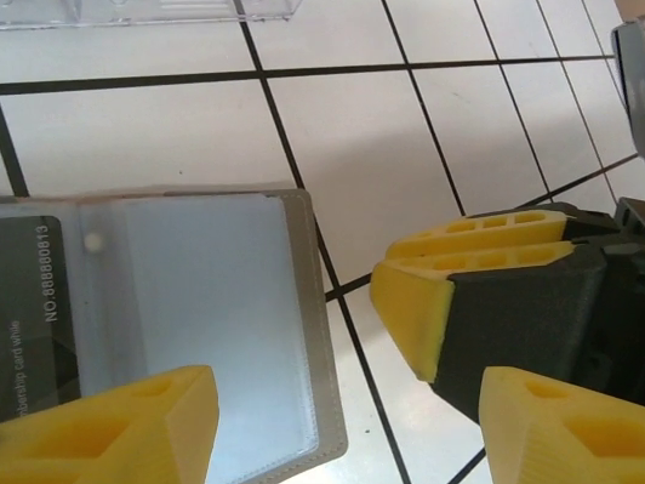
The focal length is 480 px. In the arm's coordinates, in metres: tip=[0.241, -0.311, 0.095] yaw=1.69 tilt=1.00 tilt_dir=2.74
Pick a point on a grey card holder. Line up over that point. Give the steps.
Grey card holder: pixel (167, 280)
Going straight down, the gripper lands at: (187, 389)
Error right in the picture: about -0.014 m
Error up in the picture: about 0.032 m
Picture right, in the arm's axes = (cos(yaw), sin(yaw)) = (cos(1.69), sin(1.69)) = (-0.119, 0.993)
Picture up, in the arm's axes = (-sin(yaw), cos(yaw)) = (-0.993, -0.119)
Move = error right * picture right + error up * picture up = -0.014 * (-0.119, 0.993) + 0.032 * (-0.993, -0.119) = (-0.030, -0.018) m
Goal = tip + move = (0.241, -0.311) + (-0.030, -0.018) = (0.211, -0.329) m
Distance to move = sqrt((-0.030)^2 + (-0.018)^2) = 0.035 m
Lined up to begin with (within 0.02 m)? 0.035 >= 0.02, so no
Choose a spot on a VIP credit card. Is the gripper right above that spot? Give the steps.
VIP credit card: pixel (17, 363)
Going straight down, the gripper lands at: (187, 389)
Error right in the picture: about -0.050 m
Error up in the picture: about 0.006 m
Picture right, in the arm's axes = (cos(yaw), sin(yaw)) = (cos(1.69), sin(1.69)) = (-0.119, 0.993)
Picture up, in the arm's axes = (-sin(yaw), cos(yaw)) = (-0.993, -0.119)
Move = error right * picture right + error up * picture up = -0.050 * (-0.119, 0.993) + 0.006 * (-0.993, -0.119) = (0.000, -0.050) m
Goal = tip + move = (0.241, -0.311) + (0.000, -0.050) = (0.241, -0.361) m
Distance to move = sqrt(0.000^2 + (-0.050)^2) = 0.050 m
Lined up (within 0.02 m)? 0.050 >= 0.02, so no
